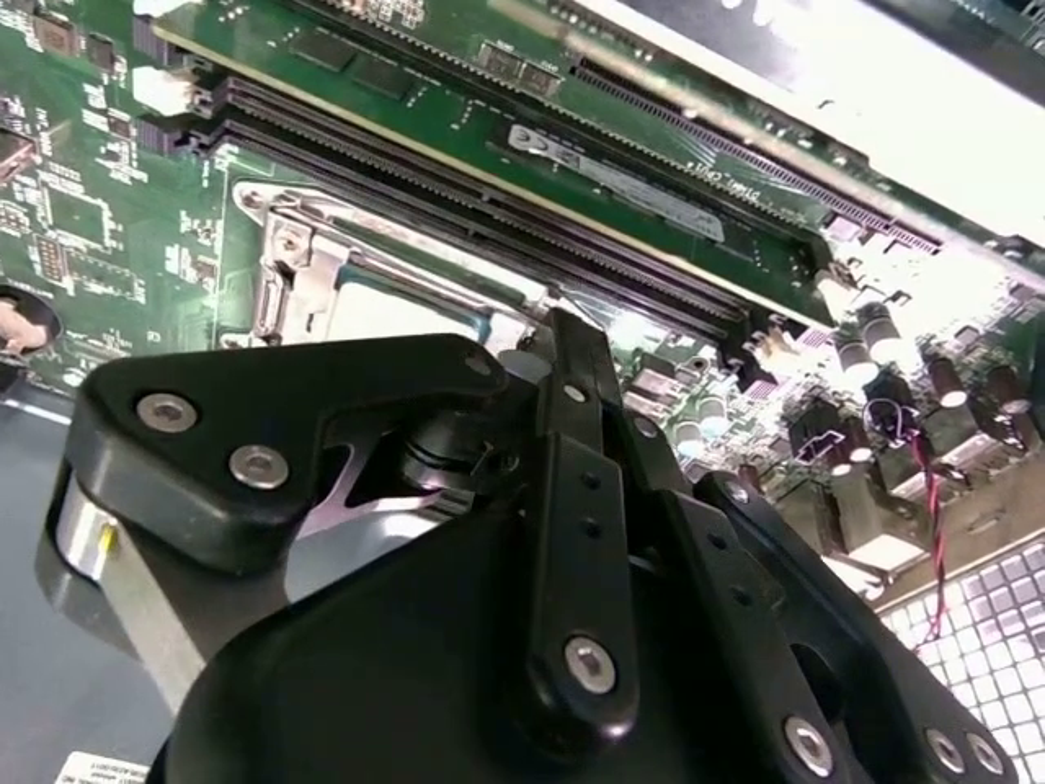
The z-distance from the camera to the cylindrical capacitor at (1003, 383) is 17 centimetres.
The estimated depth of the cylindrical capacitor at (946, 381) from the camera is 17 centimetres.
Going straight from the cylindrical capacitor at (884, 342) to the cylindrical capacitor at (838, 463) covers 4 centimetres.
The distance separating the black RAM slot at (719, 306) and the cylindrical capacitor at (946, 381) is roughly 6 centimetres.
